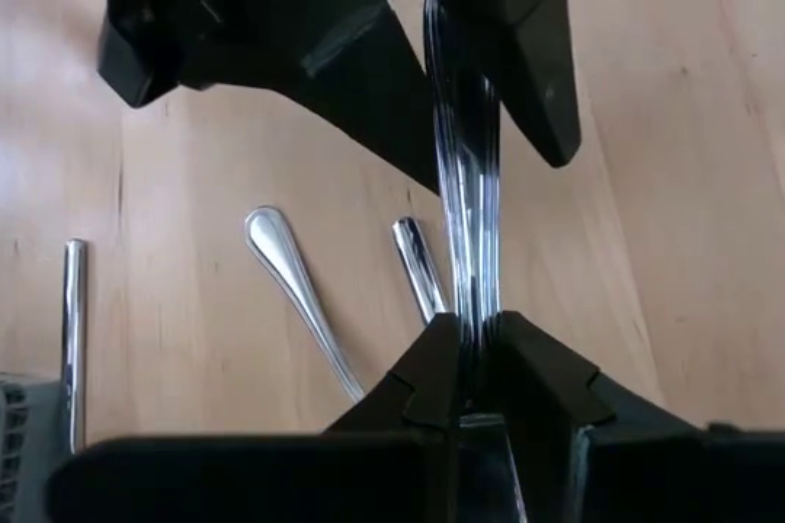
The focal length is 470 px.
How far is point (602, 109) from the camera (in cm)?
16.7
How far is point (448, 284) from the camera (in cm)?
18.0
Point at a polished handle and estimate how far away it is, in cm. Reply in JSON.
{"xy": [269, 238], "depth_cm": 21.1}
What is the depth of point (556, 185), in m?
0.170
